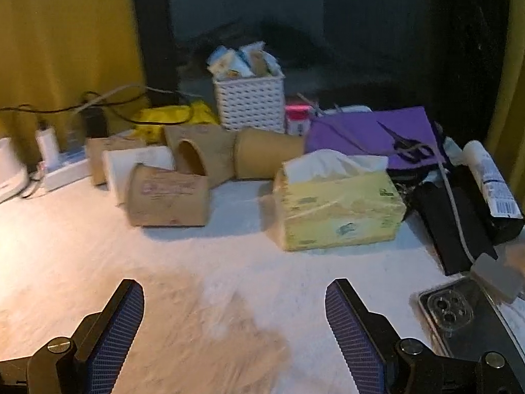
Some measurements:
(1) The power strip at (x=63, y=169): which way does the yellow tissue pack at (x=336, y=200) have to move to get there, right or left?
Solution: left
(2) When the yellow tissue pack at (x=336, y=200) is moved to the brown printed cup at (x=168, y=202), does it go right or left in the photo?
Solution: left
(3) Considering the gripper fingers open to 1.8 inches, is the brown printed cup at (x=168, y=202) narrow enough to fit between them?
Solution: no
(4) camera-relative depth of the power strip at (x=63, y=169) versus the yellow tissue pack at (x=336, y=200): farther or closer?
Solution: farther
